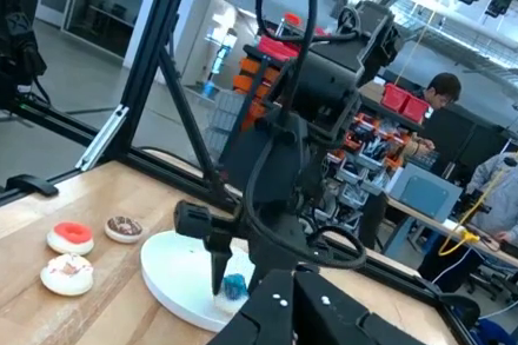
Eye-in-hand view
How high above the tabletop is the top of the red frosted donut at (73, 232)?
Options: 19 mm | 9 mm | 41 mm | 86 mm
19 mm
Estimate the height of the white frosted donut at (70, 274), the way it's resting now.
19 mm
